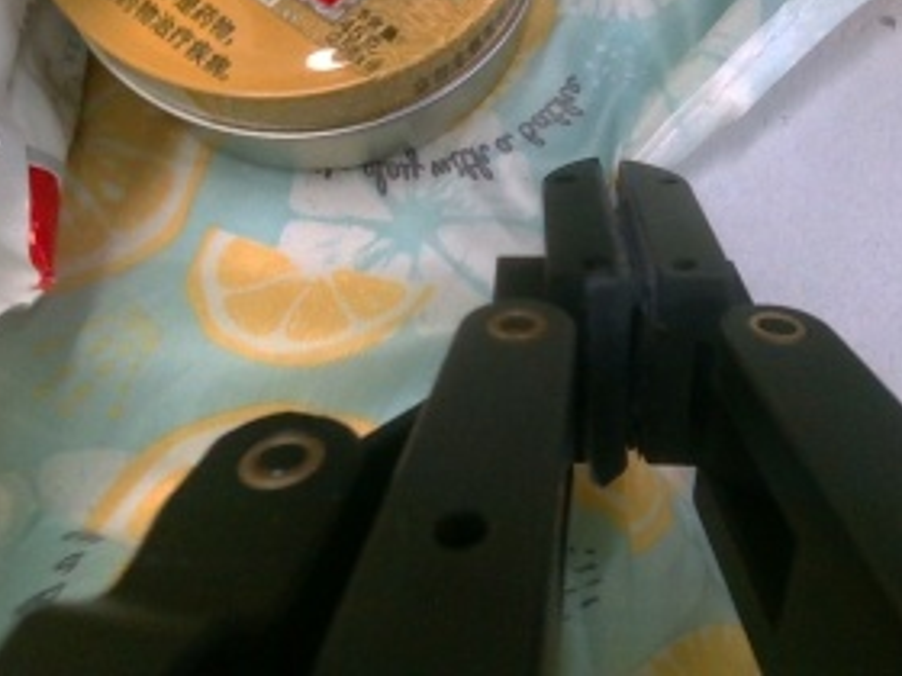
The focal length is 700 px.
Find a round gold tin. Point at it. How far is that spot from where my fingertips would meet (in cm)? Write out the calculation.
Where the fingertips would meet: pixel (591, 259), depth ≈ 10.8 cm
Round gold tin: pixel (320, 56), depth ≈ 9.1 cm
Ahead = object depth - fingertip depth = 9.1 - 10.8 = -1.7 cm
Right of the fingertips ≈ -3.6 cm
Down from the fingertips ≈ -2.6 cm
Straight-line distance = √(ahead² + right² + down²) = √((-1.7)² + (-3.6)² + (-2.6)²) = 4.8 cm
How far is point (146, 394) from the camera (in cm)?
10.1
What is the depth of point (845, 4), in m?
0.119
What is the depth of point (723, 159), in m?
0.115
